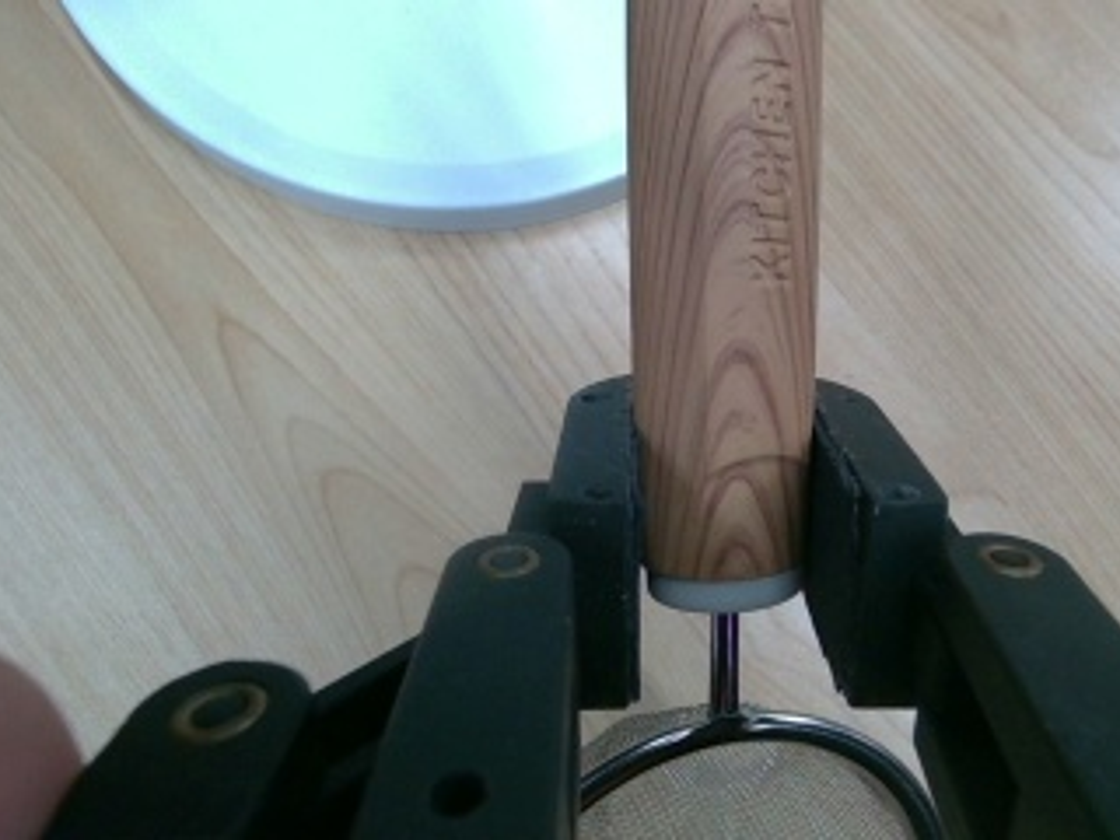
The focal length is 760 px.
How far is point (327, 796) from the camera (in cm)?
6.1
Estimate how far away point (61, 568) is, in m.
0.170
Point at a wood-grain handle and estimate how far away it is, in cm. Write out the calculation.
Position in the image: (726, 54)
Edges: (635, 306), (813, 306)
Span in the image = 813 - 635 = 178 px
True span: about 2.1 cm
Depth = focal length * true span / span in the image = 760 * 2.1 / 178 = 9.0 cm
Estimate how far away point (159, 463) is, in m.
0.176
